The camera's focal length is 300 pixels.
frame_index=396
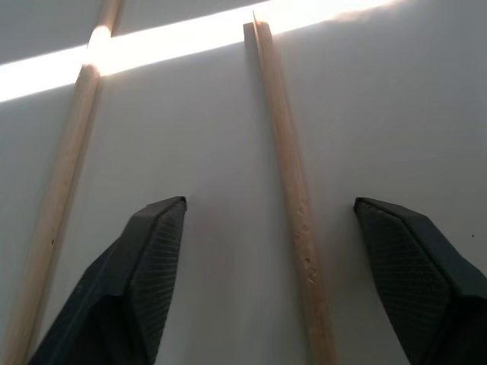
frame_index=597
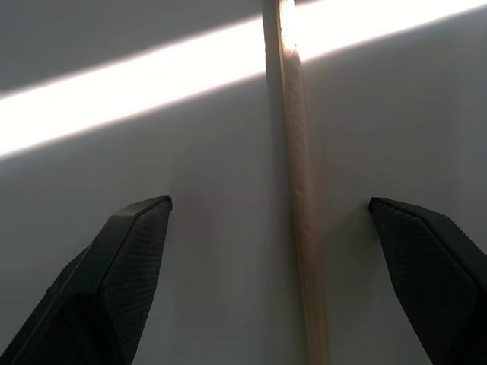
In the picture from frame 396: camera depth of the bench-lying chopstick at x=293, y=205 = 100 mm.
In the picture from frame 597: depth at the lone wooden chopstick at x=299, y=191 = 102 mm.
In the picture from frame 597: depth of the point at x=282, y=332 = 98 mm.
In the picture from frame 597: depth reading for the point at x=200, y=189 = 105 mm.
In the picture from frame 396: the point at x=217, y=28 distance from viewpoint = 143 mm.
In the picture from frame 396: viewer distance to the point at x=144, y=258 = 66 mm.
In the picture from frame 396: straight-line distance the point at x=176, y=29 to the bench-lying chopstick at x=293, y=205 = 108 mm.
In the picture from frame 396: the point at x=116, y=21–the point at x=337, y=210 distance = 149 mm.
